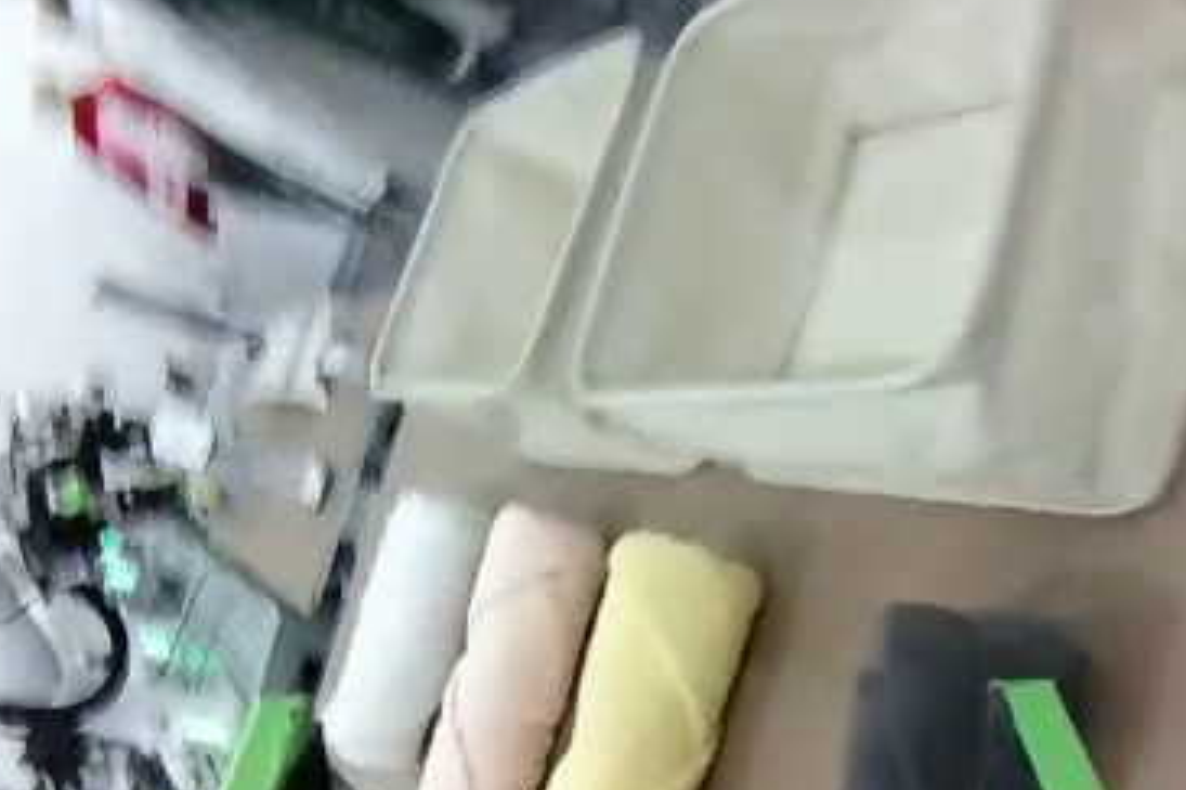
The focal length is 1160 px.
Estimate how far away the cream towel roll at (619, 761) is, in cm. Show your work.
True size ~ 6.7 cm
Edge pixels: (567, 747), (698, 782)
Size in pixels = sqrt((698 - 567)**2 + (782 - 747)**2) = 136 px
Depth = focal length * true size / size in pixels = 1160 * 6.7 / 136 = 57.1 cm
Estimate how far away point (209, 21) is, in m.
1.579
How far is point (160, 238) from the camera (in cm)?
418.4
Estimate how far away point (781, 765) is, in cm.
53.8
